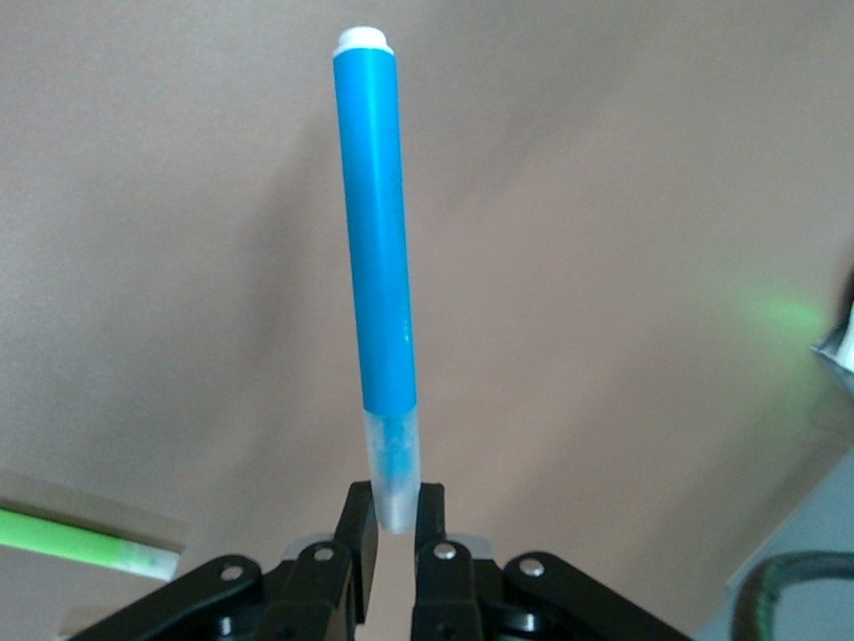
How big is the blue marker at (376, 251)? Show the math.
Real span ≈ 13.2 cm
Edge pixels: (362, 27), (394, 532)
Span in pixels = √((394 - 362)² + (532 - 27)²) = 506 px
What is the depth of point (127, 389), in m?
0.27
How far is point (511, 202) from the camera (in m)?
0.30
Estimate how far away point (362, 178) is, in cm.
12.2
